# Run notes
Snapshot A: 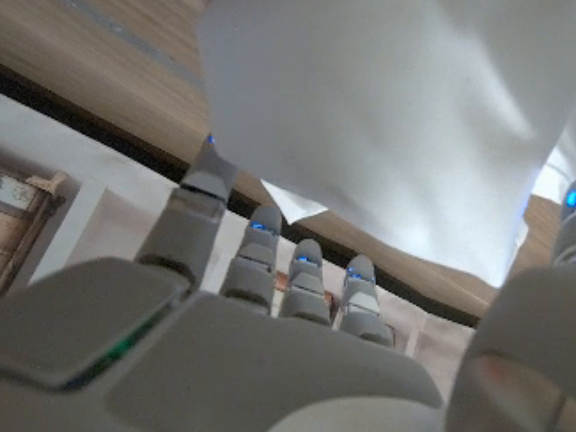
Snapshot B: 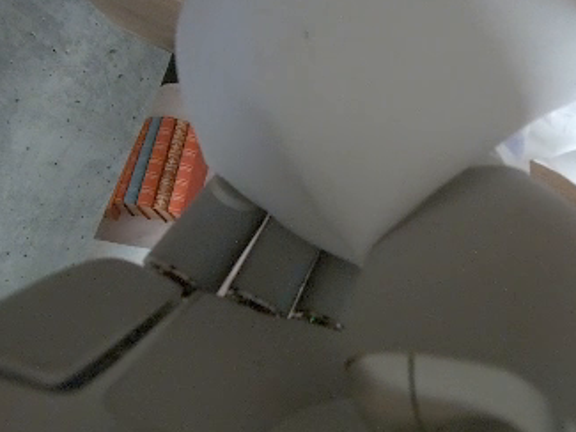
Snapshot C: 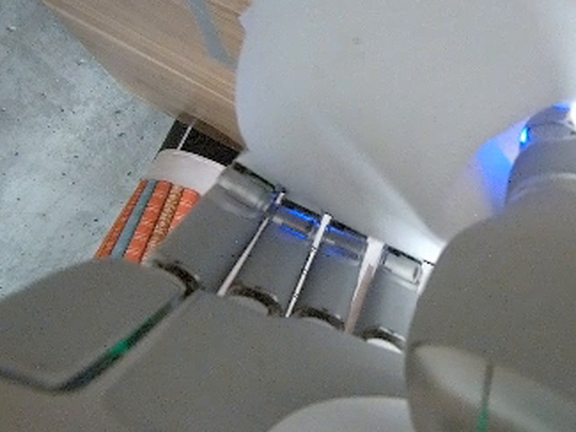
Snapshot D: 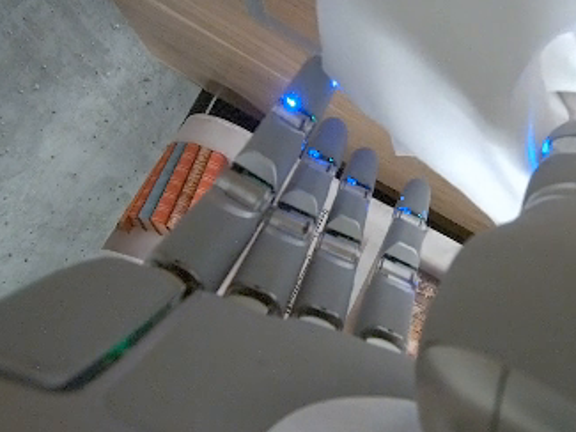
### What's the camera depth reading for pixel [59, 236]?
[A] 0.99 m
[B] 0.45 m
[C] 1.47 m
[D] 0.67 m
D

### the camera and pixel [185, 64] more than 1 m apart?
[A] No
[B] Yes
A

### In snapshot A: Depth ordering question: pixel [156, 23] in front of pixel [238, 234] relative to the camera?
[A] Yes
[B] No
A

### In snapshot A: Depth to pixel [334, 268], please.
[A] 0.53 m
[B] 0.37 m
A

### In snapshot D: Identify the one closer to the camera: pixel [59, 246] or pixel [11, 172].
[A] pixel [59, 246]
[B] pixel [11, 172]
B

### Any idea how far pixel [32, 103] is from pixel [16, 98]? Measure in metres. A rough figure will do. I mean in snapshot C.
0.02 m

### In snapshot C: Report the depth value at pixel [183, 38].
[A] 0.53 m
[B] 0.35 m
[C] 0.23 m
B

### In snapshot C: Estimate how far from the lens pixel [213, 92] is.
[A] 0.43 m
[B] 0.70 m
A

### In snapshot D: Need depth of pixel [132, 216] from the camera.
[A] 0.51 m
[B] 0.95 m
A

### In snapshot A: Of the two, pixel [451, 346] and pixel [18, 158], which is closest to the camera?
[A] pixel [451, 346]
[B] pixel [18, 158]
B

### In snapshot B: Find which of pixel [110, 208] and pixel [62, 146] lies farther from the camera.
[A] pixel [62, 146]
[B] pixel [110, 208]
A

